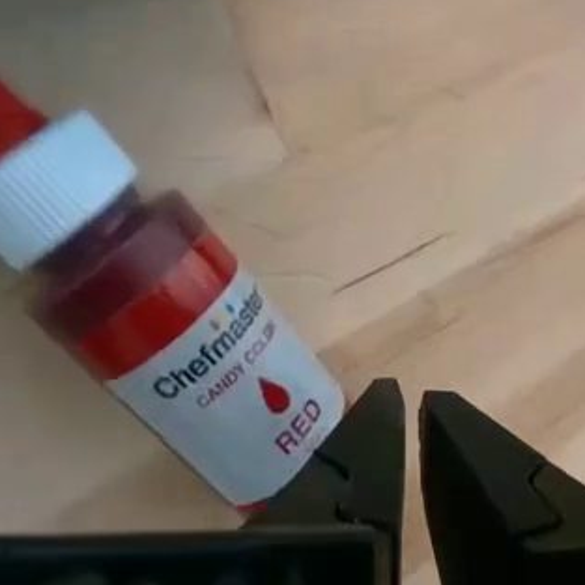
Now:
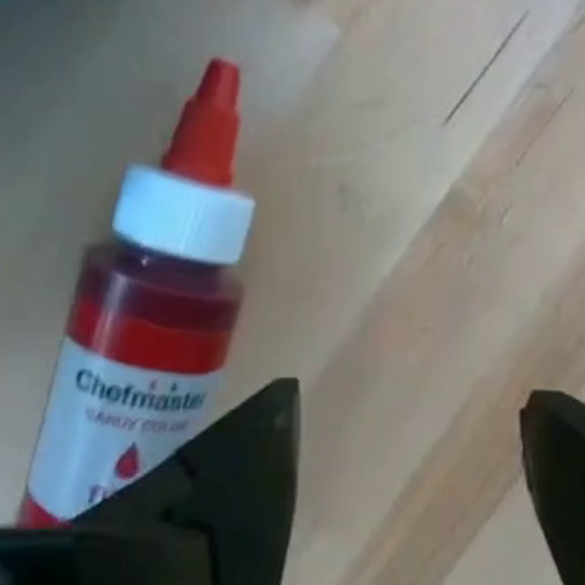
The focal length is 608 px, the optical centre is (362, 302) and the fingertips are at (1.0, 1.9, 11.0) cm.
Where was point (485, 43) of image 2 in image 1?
[404, 241]
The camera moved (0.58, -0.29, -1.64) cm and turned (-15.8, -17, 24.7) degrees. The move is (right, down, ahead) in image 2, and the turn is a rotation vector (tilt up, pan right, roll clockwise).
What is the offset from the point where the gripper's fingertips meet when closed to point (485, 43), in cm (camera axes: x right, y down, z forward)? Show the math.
Same point in image 1: (404, 241)
Lens distortion: small
With the camera's turn undone = (404, 241) rotated by (15.8, 17, -24.7) degrees = (526, 1)
Shift in y = 1 − 43 = -42 px
Pixels from centre = 1 − 302 = -301 px
Depth = (focal length × move down − pixels from centre × move ahead) ÷ shift = (608 × (-0.29) − (-301) × (-1.64)) ÷ (-42) = (-176.32 − 493.64) ÷ (-42) = -669.96 ÷ (-42) = 16.0 cm
Right of the camera = (x − centre x) × depth ÷ focal length = (485 − 362) × 16.0 ÷ 608 = 3.2 cm
Down from the camera = (y − centre y) × depth ÷ focal length = (43 − 302) × 16.0 ÷ 608 = -6.8 cm
From the fingertips = (right, down, depth) − fingertips = (3.2, -6.8, 16.0) − (1.0, 1.9, 11.0) = (2.2, -8.7, 5.0) cm
Between the fingers? no
